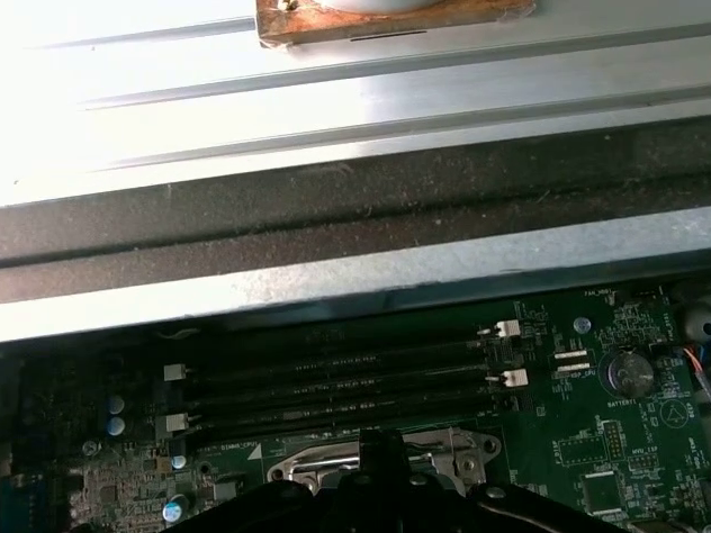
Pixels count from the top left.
Operator: camera to the case wall @ (356, 279) distance pls
Robot: 59 mm
Operator: Am I right that the point at (402, 520) is closer to the camera than the point at (352, 455), or not?
Robot: Yes
Operator: Now find how far the point at (305, 319) is from the case wall @ (356, 279).
Robot: 146 mm
